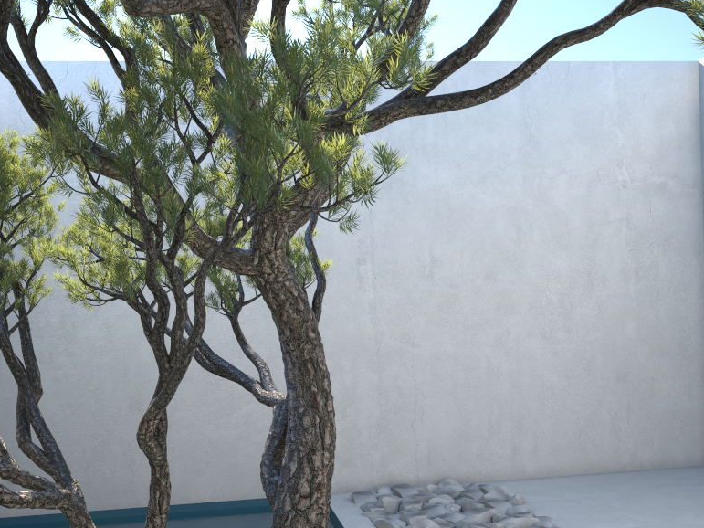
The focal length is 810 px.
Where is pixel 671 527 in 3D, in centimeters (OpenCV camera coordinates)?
(162, 134, 407)

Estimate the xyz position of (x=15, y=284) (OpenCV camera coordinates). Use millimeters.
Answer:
(-1030, 62, 2431)

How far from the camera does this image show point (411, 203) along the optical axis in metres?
5.29

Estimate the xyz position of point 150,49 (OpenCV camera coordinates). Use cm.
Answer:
(-43, -45, 175)

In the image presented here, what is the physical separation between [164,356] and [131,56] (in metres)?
0.76

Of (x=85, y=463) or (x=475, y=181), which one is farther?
(x=475, y=181)

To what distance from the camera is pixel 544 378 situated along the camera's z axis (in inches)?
212

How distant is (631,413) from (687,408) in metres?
0.41

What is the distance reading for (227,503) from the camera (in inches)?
195

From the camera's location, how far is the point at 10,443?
15.6 feet

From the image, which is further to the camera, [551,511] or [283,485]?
[551,511]

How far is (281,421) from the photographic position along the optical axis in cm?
227

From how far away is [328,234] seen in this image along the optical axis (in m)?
5.18

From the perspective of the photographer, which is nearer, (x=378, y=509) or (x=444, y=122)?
(x=378, y=509)

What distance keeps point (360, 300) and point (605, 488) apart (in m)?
1.92

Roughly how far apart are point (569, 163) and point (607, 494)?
2.16m

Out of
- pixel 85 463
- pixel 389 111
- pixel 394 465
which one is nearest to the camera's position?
pixel 389 111

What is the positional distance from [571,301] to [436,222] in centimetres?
106

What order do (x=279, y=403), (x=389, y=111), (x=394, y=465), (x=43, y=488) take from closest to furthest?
(x=389, y=111), (x=43, y=488), (x=279, y=403), (x=394, y=465)

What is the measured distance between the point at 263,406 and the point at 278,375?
219 millimetres

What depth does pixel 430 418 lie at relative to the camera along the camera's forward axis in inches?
206

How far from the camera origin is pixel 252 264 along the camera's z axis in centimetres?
218

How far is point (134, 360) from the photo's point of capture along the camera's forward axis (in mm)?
4910
